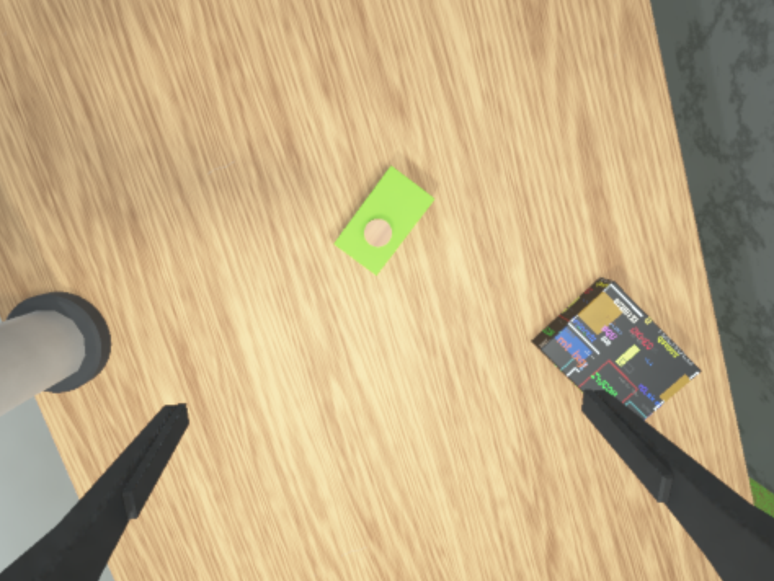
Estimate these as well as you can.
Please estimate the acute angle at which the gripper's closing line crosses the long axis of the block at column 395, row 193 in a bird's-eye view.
51 deg.

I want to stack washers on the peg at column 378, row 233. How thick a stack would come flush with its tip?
0.8 centimetres.

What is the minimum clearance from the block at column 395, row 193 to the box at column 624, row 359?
14.6 centimetres.

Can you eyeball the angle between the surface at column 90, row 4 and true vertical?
90 deg.

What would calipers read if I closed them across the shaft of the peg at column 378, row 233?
2.2 centimetres.

